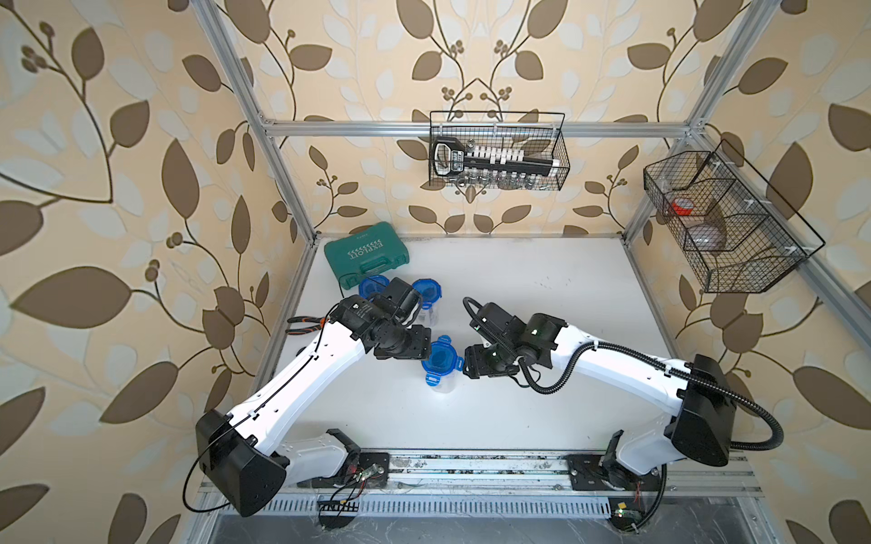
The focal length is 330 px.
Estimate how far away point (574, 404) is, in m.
0.832
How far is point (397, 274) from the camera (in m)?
1.142
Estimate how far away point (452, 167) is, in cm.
88.8
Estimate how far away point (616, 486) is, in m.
0.721
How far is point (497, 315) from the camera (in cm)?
61.3
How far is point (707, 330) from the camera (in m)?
0.902
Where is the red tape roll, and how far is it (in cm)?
(682, 206), 82.7 cm
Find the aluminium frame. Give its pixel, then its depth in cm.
(271, 133), 95.2 cm
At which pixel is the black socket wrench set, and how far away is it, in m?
(473, 164), 0.873 m
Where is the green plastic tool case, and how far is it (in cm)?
(377, 250), 113.2 cm
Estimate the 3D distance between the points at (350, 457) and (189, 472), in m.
0.329
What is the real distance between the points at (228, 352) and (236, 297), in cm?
14.1
